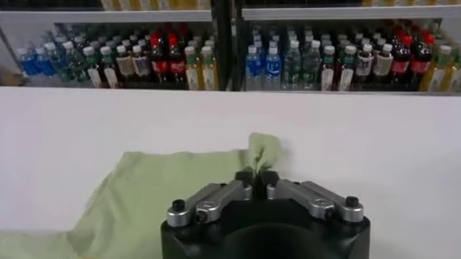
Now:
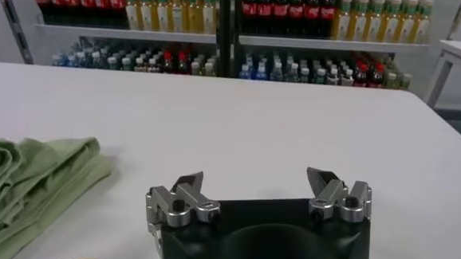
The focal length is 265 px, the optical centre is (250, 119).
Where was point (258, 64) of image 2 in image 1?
[268, 45]
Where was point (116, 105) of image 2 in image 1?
out of view
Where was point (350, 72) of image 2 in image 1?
[388, 47]
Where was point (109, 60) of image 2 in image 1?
[85, 50]
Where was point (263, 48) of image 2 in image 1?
[274, 22]
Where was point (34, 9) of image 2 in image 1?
out of view
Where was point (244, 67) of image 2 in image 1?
[251, 49]
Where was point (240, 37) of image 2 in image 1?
[243, 10]
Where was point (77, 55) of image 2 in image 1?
[46, 47]
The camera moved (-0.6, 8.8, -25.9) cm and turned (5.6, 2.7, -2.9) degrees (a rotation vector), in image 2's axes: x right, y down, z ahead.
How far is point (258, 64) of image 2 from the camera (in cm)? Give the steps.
Match in image 1: (268, 45)
Lens distortion: small
With the camera's turn undone = (268, 45) rotated by (-5.6, -2.7, 2.9) degrees = (258, 73)
Disparity in y = 73 - 64 = 9 px, too small to triangulate
Depth ≈ 139.7 cm
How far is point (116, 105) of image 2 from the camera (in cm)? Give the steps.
Match in image 1: out of view, so can't triangulate
Depth ≈ 48.0 cm
